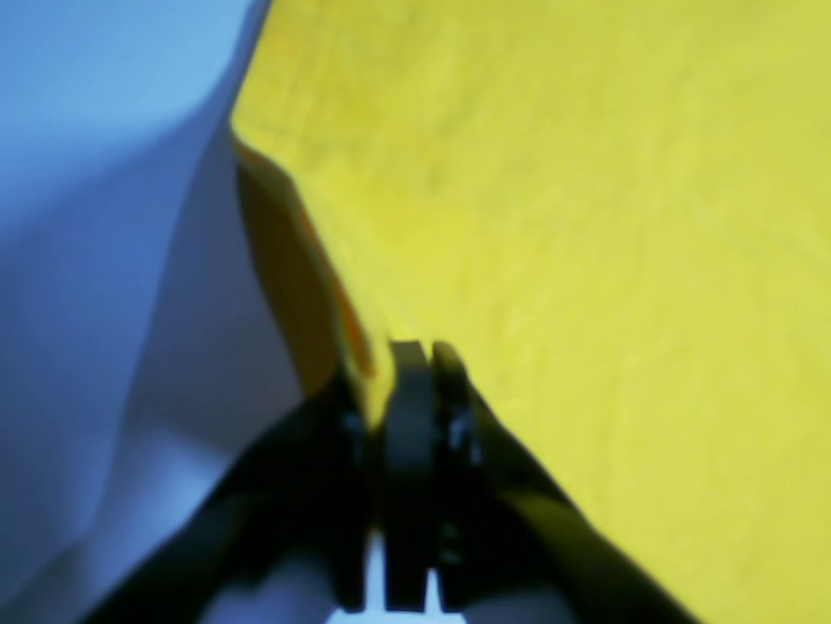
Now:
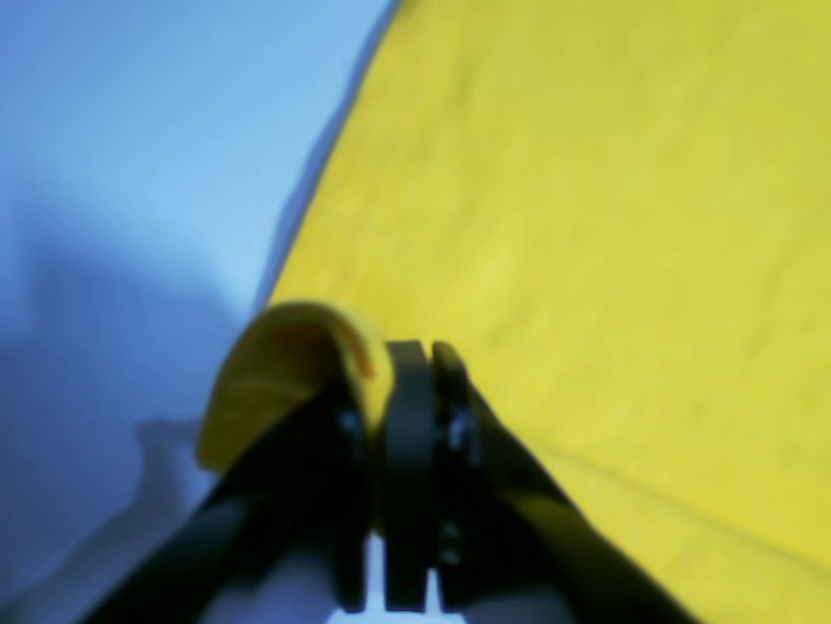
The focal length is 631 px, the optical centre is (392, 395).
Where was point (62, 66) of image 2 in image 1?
out of view
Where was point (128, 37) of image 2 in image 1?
out of view
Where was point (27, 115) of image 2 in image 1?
out of view
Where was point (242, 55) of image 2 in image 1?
out of view
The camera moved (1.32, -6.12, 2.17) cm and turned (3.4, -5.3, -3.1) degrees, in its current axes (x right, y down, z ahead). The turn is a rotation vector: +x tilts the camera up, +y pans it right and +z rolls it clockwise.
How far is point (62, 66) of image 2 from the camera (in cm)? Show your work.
Same point in image 1: out of view, so can't triangulate
Depth ≈ 17.2 cm
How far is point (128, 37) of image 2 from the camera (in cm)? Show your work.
Same point in image 1: out of view, so can't triangulate
Depth ≈ 17.7 cm
